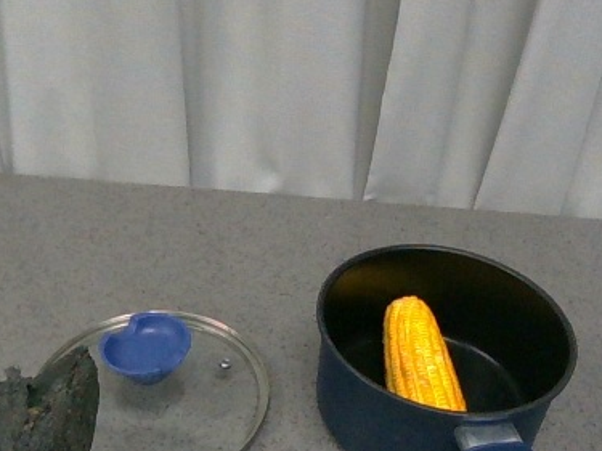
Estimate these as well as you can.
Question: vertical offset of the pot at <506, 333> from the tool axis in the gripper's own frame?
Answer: Down 8.8 in

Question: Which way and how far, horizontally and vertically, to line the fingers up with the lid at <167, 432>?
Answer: Left 3.9 in / down 10.0 in

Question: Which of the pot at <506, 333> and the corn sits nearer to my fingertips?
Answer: The corn

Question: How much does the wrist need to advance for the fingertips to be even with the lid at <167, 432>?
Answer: Approximately 9.5 in

